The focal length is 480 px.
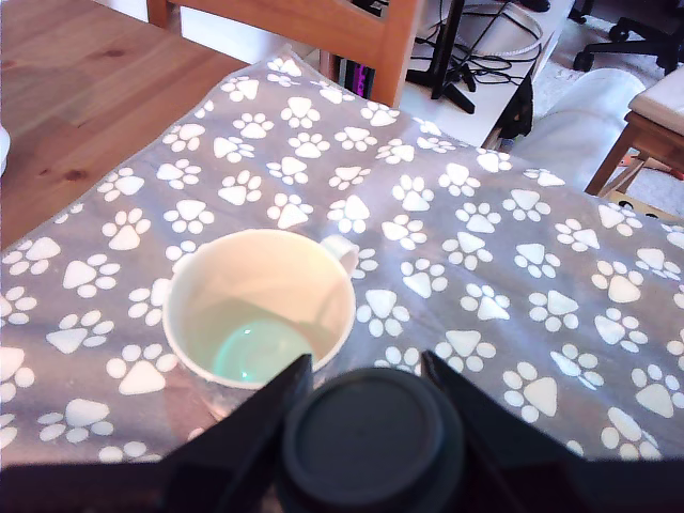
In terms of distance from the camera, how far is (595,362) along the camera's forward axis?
29.7cm

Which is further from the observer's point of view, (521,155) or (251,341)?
(521,155)

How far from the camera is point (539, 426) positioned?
26.5cm

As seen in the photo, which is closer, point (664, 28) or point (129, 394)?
point (129, 394)

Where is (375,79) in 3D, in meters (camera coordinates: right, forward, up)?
(0.039, 0.542, 0.197)

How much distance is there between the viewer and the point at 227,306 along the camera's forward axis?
0.861 ft

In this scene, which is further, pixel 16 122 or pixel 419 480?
pixel 16 122

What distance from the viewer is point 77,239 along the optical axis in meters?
0.322

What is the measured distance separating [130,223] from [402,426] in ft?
0.972

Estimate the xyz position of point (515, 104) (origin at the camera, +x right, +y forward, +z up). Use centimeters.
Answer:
(46.3, 129.2, 40.4)

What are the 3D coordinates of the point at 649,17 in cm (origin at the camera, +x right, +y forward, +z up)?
(141.3, 222.2, 109.8)

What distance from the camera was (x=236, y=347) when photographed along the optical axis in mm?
276

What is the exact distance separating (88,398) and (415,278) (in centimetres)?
20.4

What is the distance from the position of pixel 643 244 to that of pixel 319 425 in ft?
1.172

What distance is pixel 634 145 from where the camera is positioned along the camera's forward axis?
0.953 metres

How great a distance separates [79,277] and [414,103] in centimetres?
89.5

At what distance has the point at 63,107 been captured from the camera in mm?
409

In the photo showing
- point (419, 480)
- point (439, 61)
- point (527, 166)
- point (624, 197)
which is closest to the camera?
point (419, 480)

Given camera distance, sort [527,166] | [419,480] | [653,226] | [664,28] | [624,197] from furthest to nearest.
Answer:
[664,28], [624,197], [527,166], [653,226], [419,480]

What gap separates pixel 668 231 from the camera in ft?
1.216

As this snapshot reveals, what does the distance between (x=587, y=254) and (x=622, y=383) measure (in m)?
0.099

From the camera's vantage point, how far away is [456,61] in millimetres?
1210

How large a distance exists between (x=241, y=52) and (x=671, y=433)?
2.236 ft
